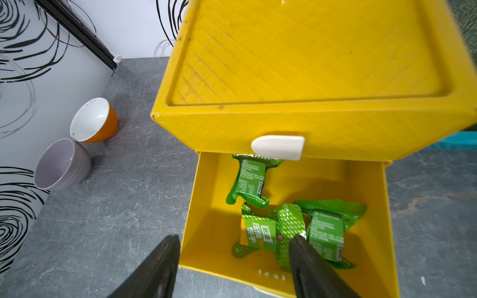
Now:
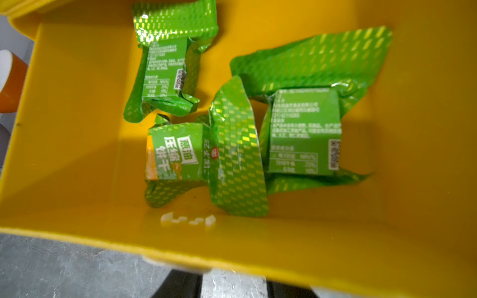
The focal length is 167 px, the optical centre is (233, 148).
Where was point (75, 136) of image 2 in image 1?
[202, 200]
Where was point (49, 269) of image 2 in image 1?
[117, 272]
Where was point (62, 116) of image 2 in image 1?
[201, 190]
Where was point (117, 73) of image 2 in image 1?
[217, 159]
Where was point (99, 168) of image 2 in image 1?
[207, 217]
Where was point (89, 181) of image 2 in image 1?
[204, 225]
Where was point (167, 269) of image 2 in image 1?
[217, 285]
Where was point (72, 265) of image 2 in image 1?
hidden
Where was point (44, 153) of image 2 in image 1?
[195, 211]
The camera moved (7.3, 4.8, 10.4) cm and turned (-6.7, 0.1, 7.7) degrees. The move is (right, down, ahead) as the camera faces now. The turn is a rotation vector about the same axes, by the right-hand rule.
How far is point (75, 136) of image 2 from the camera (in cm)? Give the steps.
Same point in image 1: (202, 200)
Lens distortion: small
Corrected for the turn = (202, 200) rotated by (6.7, -0.1, -7.7) degrees = (208, 183)
Disparity in x = 208 - 75 = 133 px
Pixels from centre = 208 - 233 = -25 px
Depth = (focal length × move right - pixels from centre × move ahead) / disparity = (167 × 7.3 - (-25) × 10.4) / 133 = (1219.1 - (-260)) / 133 = 1479.1 / 133 = 11.1 cm
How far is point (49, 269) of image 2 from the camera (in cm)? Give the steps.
Same point in image 1: (117, 272)
Lens distortion: small, but non-square pixels can throw off triangulation
Depth ≈ 24.2 cm
